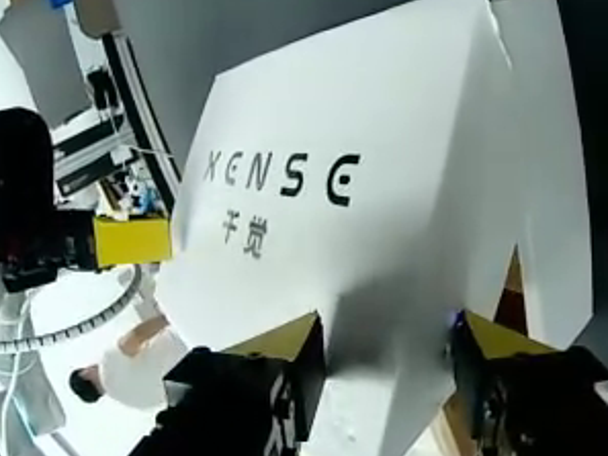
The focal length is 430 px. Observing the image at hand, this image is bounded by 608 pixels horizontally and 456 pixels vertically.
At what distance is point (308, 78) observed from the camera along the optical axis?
163mm

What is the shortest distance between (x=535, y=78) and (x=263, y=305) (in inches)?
4.82

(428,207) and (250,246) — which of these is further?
(250,246)

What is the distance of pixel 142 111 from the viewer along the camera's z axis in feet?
4.294

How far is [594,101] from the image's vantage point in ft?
0.368

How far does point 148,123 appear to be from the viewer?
1321 mm

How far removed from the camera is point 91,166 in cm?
135.3

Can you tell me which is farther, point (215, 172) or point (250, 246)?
point (215, 172)

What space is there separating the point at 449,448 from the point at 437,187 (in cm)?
151.4

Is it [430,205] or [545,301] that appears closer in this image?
[430,205]

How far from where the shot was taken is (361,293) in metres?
0.121

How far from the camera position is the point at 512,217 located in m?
0.114

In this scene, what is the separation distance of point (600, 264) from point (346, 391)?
0.109 metres

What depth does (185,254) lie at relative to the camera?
0.798 ft

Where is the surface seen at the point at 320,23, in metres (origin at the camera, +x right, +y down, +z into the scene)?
(0.006, -0.110, 0.216)

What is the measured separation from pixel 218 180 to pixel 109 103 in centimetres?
132.9

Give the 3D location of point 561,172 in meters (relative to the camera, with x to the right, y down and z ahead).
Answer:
(0.082, -0.016, 0.120)
